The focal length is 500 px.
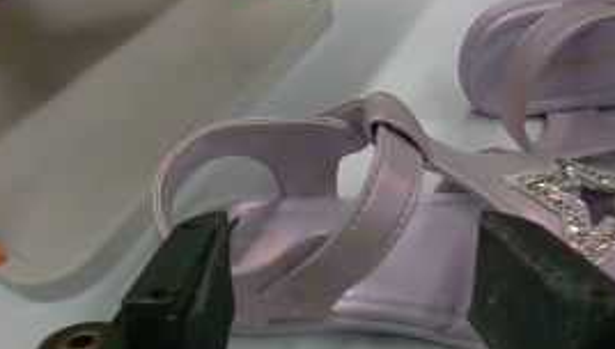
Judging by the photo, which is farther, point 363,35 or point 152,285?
point 363,35

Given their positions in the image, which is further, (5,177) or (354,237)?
(5,177)

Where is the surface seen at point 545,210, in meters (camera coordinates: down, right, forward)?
(0.009, 0.061, 0.126)

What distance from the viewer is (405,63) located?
10.98 inches

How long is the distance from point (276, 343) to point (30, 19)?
28.9cm

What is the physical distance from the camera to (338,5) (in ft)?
1.087

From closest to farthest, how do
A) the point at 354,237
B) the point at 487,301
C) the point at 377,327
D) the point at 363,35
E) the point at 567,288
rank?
the point at 567,288
the point at 487,301
the point at 354,237
the point at 377,327
the point at 363,35

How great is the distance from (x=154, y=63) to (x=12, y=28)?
0.119 meters

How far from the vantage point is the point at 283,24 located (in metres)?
0.302

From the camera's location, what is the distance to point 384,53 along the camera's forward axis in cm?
28.6

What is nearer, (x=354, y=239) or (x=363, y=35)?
(x=354, y=239)

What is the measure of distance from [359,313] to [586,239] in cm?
7.0

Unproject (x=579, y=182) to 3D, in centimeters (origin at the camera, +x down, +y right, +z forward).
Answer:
(0.2, 7.4, 13.4)

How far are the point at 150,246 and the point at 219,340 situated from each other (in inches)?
4.93

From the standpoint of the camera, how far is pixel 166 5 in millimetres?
333

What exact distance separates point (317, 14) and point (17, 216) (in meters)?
0.196

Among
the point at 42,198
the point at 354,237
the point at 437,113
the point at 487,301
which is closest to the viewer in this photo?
the point at 487,301

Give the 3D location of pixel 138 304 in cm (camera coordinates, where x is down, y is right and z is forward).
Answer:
(1.8, -2.4, 6.9)

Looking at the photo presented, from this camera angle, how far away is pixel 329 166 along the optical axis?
16.7 centimetres

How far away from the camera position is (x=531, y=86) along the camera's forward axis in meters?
0.171

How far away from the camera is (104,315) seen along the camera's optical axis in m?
0.181

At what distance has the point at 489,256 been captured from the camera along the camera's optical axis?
0.304 feet

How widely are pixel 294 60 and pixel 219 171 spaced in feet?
0.293
